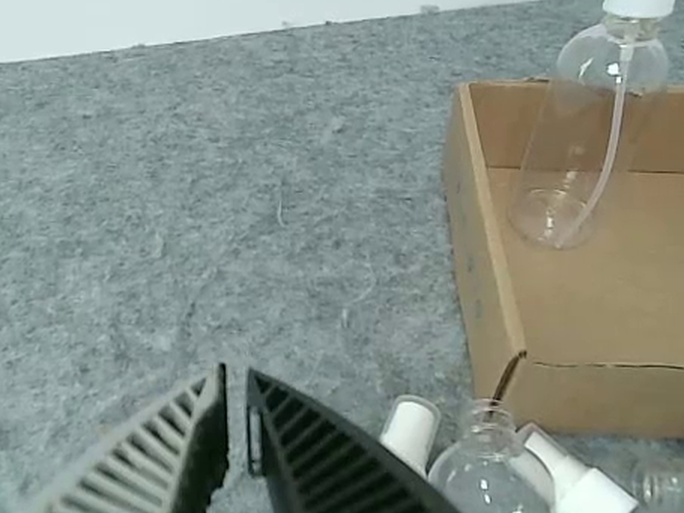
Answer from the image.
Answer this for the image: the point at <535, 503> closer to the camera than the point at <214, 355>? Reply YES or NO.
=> YES.
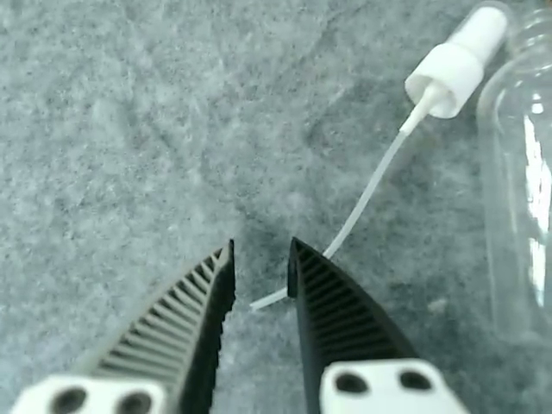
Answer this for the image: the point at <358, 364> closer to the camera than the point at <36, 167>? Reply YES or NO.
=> YES.
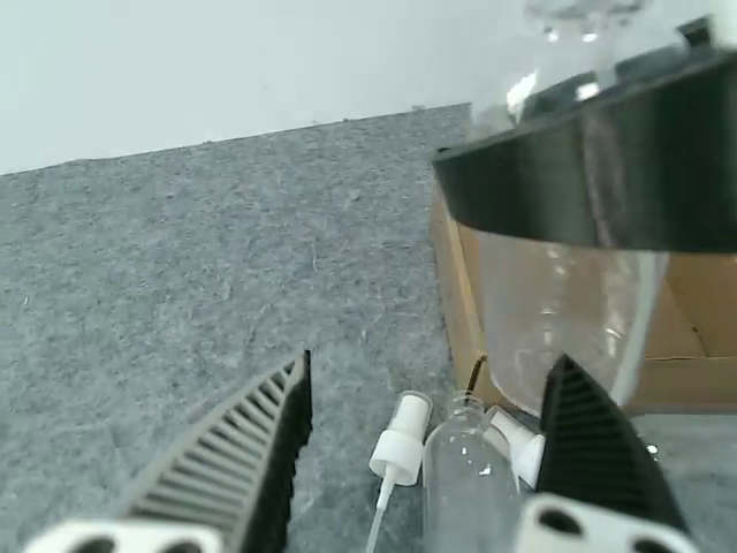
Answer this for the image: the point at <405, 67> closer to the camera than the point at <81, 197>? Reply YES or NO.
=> NO.
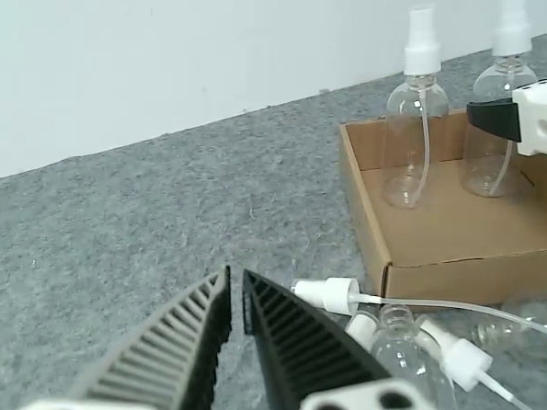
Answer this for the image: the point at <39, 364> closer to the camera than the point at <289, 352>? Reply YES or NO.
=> NO.
